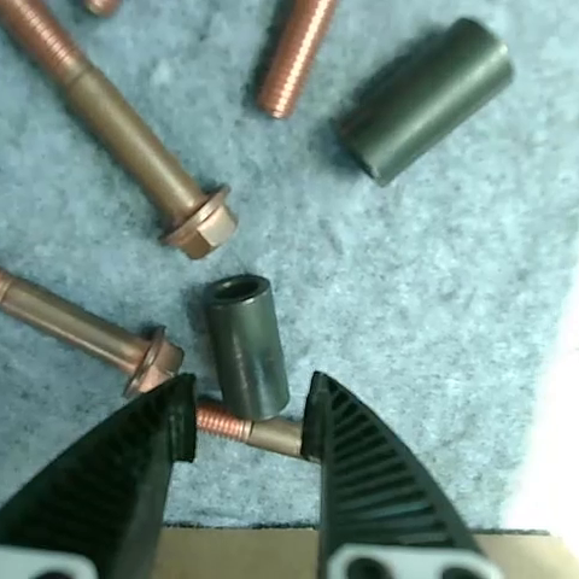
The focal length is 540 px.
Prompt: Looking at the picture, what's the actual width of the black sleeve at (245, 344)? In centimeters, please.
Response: 1.7 centimeters.

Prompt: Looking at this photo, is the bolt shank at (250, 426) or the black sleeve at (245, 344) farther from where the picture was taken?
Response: The bolt shank.

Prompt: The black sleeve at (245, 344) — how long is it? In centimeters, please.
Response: 3.8 centimeters.

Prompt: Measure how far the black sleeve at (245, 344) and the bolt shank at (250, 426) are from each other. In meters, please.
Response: 0.032 meters.

